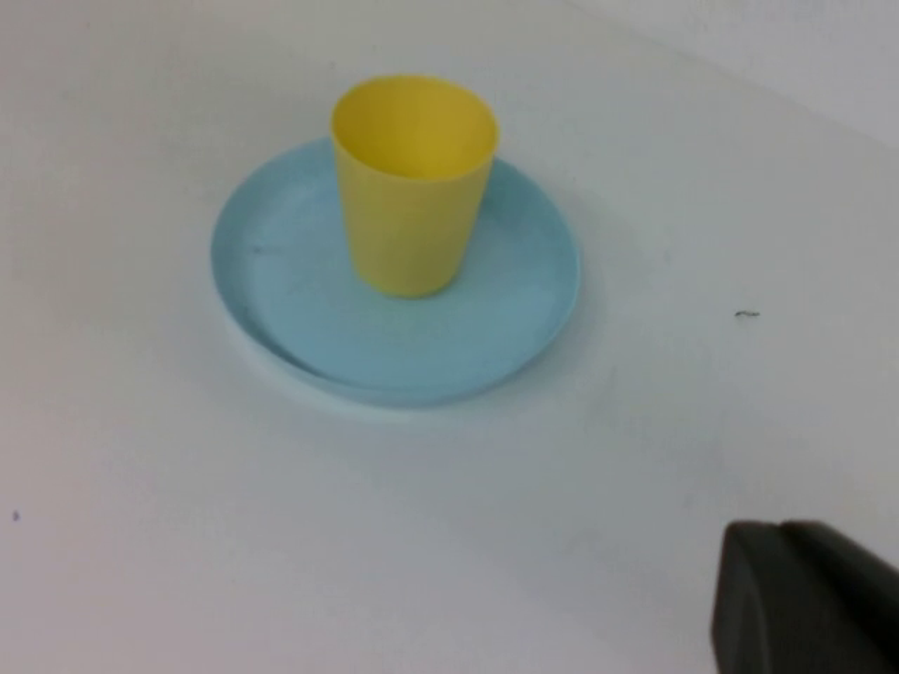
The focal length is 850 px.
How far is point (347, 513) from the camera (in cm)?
35.5
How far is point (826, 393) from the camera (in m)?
0.41
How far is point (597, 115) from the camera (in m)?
0.52
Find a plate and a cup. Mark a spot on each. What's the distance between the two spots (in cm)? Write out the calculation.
Plate: pixel (367, 344), depth ~ 40.7 cm
Cup: pixel (416, 139), depth ~ 42.3 cm
Offset in the image plane ~ 10.5 cm
Depth offset = 42.3 - 40.7 = 1.6 cm
Total distance = sqrt(offset in the image plane**2 + depth offset**2) = sqrt(10.5**2 + 1.6**2) = 10.6 cm
